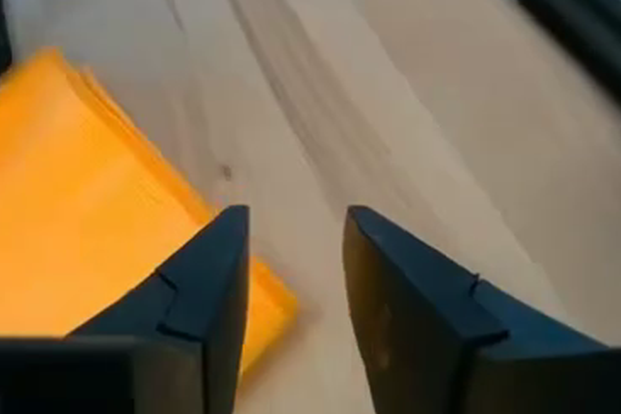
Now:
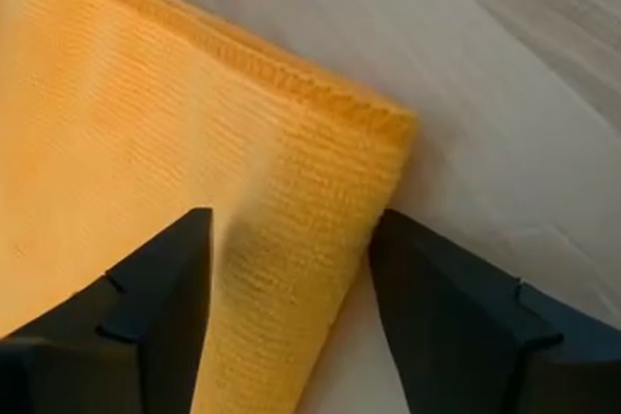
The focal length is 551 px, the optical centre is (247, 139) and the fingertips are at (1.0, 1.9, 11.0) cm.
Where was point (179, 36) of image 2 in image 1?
[169, 195]
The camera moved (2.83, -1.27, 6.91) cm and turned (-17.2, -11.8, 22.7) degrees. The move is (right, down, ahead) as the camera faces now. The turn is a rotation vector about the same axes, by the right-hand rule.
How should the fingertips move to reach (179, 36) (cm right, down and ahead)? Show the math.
In image 1: (169, 195)
Lens distortion: small
With the camera's turn undone = (169, 195) rotated by (17.2, 11.8, -22.7) degrees = (276, 35)
Disparity in x = 276 - 179 = 97 px
Pixels from centre = 276 - 247 = 29 px
Depth = (focal length · move right - pixels from centre · move ahead) / disparity = (551 · 2.83 - 29 · 6.91) / 97 = (1559.33 - 200.39) / 97 = 1358.94 / 97 = 14.0 cm
Right of the camera = (x - centre x) · depth / focal length = (179 - 247) · 14.0 / 551 = -1.7 cm
Down from the camera = (y - centre y) · depth / focal length = (36 - 139) · 14.0 / 551 = -2.6 cm
From the fingertips = (right, down, depth) - fingertips = (-1.7, -2.6, 14.0) - (1.0, 1.9, 11.0) = (-2.7, -4.5, 3.0) cm
If I closed now, would that point be between the fingertips? no
